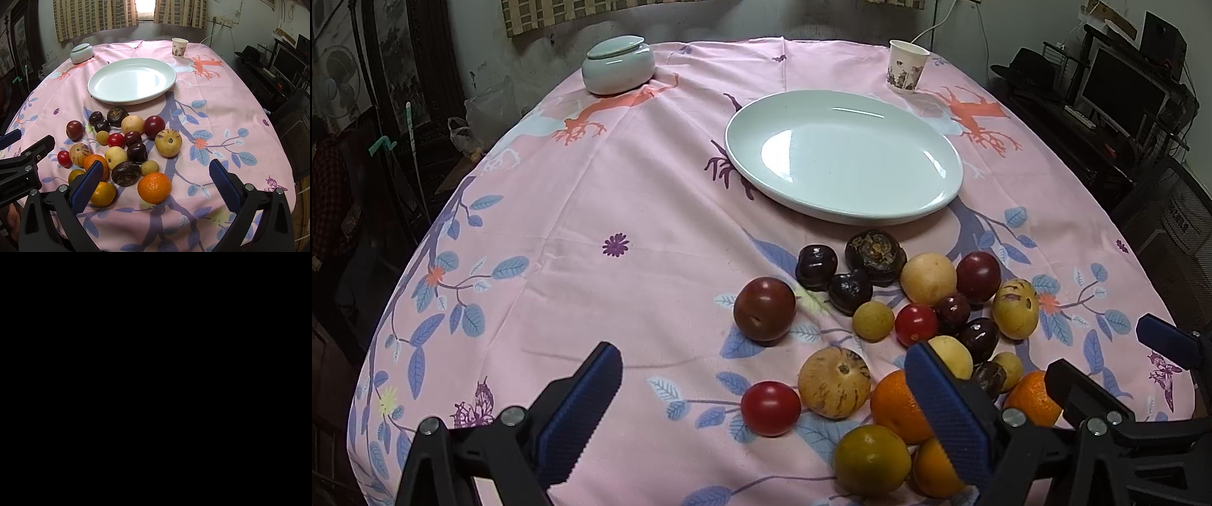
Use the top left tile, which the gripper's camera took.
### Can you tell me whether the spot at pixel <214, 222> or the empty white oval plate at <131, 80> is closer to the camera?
the spot at pixel <214, 222>

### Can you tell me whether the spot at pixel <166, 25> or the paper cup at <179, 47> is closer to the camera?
the paper cup at <179, 47>

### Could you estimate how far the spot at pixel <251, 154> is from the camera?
199 millimetres

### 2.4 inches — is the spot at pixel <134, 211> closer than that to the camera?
no

